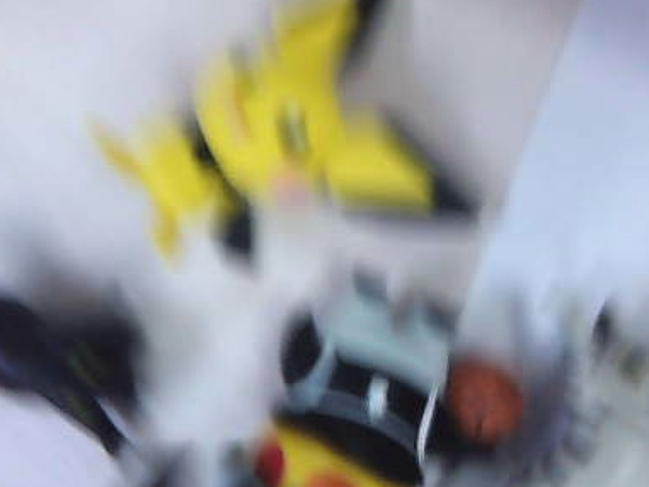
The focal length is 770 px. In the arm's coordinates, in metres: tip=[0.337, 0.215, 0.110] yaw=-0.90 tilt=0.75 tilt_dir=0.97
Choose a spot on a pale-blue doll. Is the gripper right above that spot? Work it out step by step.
Pale-blue doll: pixel (372, 416)
Spot straight below the gripper: (318, 390)
Error right in the image ≈ 0.010 m
Error up in the image ≈ -0.004 m
Image right, in the arm's axes = (cos(yaw), sin(yaw)) = (cos(-0.90), sin(-0.90)) = (0.622, -0.783)
Image up, in the arm's axes = (-sin(yaw), cos(yaw)) = (0.783, 0.622)
Move = error right · image right + error up · image up = 0.010 · (0.622, -0.783) + (-0.004) · (0.783, 0.622) = (0.003, -0.010) m
New position = tip + move = (0.337, 0.215) + (0.003, -0.010) = (0.340, 0.205) m
Distance to move = √(0.003² + (-0.010)²) = 0.010 m
Lined up (within 0.02 m)? 0.010 < 0.02, so yes
